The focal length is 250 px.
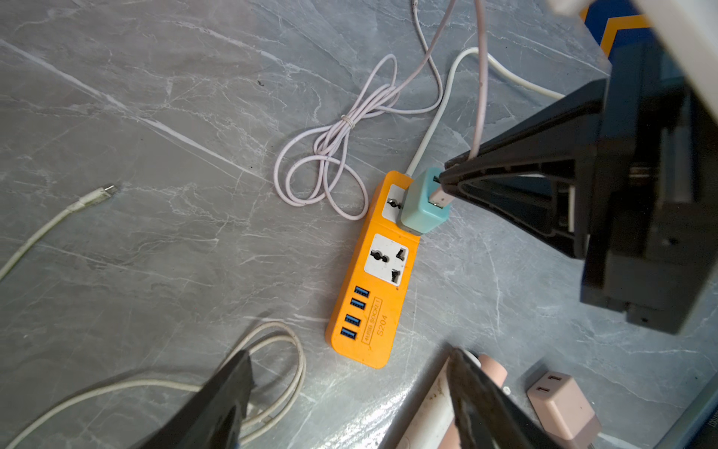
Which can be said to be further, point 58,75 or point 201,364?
point 58,75

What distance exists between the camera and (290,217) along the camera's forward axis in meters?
0.238

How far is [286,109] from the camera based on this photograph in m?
0.268

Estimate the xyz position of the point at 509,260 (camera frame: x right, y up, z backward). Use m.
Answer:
(0.176, -0.042, -0.280)

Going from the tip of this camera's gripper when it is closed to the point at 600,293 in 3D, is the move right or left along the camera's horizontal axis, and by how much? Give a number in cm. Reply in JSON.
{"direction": "right", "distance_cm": 10.8}

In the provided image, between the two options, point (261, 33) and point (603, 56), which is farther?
point (603, 56)

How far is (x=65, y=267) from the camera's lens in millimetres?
189

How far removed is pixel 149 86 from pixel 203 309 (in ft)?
0.672

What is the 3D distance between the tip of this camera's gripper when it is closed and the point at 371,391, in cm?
14.8

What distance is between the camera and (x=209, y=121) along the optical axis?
24.5 cm

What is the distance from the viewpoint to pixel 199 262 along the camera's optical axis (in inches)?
8.28

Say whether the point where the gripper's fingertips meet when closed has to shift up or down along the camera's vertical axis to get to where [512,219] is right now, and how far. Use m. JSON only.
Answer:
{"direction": "up", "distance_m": 0.051}

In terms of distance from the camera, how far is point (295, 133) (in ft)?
0.866

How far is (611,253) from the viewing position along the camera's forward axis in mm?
101

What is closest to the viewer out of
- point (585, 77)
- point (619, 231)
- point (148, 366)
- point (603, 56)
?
point (619, 231)

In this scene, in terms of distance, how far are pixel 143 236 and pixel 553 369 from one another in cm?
40.3

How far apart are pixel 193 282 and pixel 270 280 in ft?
0.197

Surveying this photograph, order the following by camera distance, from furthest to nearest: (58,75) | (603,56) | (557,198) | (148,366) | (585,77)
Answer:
(603,56), (585,77), (58,75), (148,366), (557,198)

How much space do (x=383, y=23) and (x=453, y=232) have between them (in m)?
0.274

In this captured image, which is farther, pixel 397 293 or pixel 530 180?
pixel 397 293

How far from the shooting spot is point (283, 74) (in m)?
0.279

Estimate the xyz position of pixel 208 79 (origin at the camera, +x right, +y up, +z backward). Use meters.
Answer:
(-0.145, 0.134, -0.257)

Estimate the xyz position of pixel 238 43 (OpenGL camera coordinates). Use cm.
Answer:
(-12.4, 18.2, -27.7)

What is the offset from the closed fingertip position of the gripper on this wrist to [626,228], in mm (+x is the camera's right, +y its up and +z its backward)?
(106, 47, -2)

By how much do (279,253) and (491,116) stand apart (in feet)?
1.037

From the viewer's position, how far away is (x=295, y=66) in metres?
0.286

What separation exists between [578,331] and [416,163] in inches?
9.78
